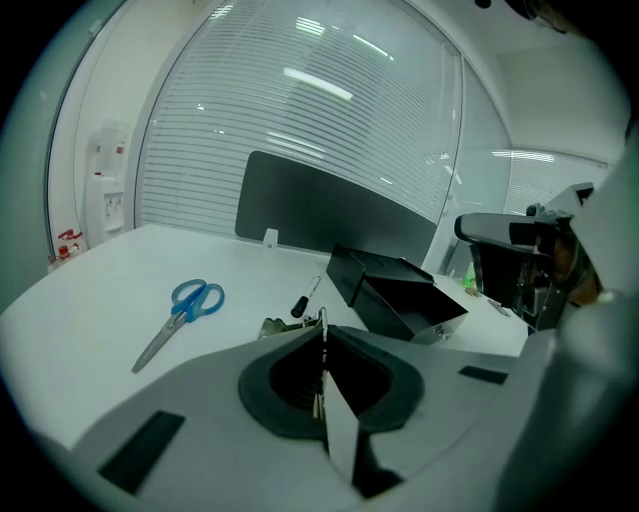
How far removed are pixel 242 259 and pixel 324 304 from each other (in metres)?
0.21

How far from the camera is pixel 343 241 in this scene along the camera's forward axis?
0.50m

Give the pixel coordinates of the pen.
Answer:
(306, 297)

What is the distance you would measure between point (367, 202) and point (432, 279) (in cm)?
30.3

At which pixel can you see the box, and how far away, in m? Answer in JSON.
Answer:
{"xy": [394, 291], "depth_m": 0.292}

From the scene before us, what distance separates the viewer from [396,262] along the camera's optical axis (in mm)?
416

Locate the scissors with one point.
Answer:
(182, 314)

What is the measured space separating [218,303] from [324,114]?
21.35 inches

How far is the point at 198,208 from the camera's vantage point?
352mm

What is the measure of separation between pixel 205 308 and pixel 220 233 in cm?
30.6

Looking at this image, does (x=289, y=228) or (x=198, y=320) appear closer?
(x=198, y=320)

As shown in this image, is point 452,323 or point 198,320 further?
point 452,323

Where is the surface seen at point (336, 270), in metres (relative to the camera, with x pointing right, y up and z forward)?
(0.035, -0.041, 0.336)

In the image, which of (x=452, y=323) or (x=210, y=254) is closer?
(x=452, y=323)

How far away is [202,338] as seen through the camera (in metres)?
0.12

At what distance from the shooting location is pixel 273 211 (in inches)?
15.66

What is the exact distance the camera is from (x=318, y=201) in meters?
0.42

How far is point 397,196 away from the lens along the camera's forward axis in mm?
533

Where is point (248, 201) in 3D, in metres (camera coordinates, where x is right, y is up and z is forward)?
(-0.196, 0.137, 0.368)

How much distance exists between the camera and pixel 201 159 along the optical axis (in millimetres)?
309
